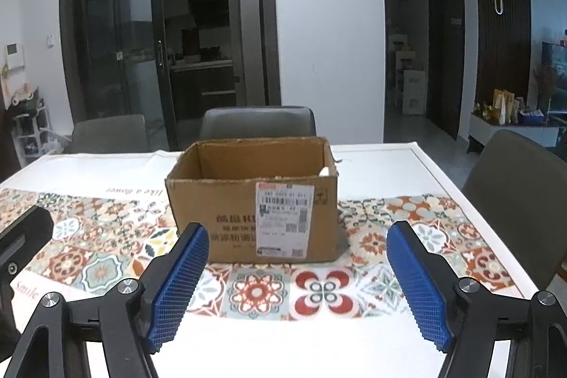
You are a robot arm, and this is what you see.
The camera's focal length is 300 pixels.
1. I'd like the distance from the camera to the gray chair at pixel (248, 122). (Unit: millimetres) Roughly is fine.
891 millimeters
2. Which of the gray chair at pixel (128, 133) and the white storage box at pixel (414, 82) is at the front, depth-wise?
the gray chair
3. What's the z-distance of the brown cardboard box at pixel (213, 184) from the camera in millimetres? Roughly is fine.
364 millimeters
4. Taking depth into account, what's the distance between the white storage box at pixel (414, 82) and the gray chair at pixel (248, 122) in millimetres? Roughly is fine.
3068 millimeters
